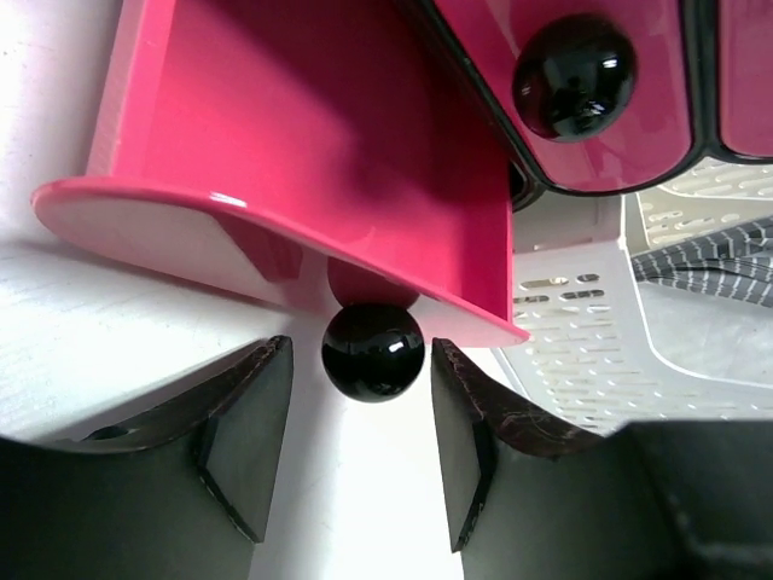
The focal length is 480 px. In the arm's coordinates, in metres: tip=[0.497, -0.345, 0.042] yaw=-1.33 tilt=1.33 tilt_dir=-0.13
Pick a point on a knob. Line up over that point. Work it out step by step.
Knob: pixel (372, 351)
Where the gripper would land: (360, 347)
Error right in the image ~ -0.015 m (as if seen from straight overhead; perspective puts the point's pixel right of the landing spot)
Error up in the image ~ -0.003 m
Image right, in the arm's axes = (cos(yaw), sin(yaw)) = (cos(-1.33), sin(-1.33)) = (0.238, -0.971)
Image up, in the arm's axes = (-sin(yaw), cos(yaw)) = (0.971, 0.238)
Move = error right * image right + error up * image up = -0.015 * (0.238, -0.971) + (-0.003) * (0.971, 0.238) = (-0.006, 0.014) m
Target = tip + move = (0.497, -0.345) + (-0.006, 0.014) = (0.491, -0.331) m
Length of the move = sqrt((-0.006)**2 + 0.014**2) = 0.015 m
Lined up already (within 0.02 m)? 0.015 < 0.02, so yes
